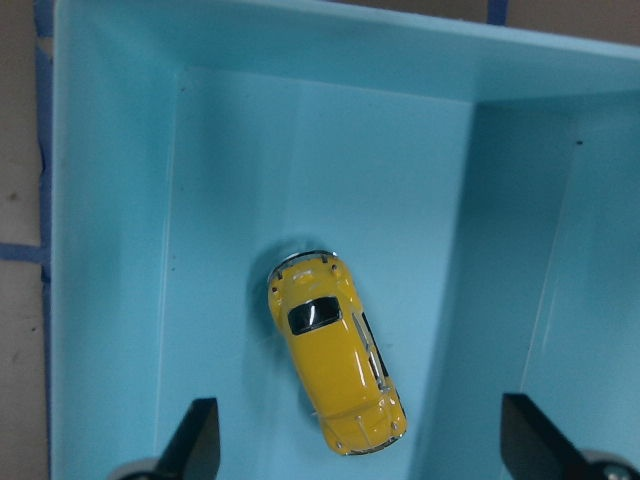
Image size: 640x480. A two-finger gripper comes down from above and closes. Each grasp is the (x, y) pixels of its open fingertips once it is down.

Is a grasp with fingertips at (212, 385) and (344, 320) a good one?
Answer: No

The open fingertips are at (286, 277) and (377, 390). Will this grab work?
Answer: No

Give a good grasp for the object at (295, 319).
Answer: [[285, 368], [392, 328]]

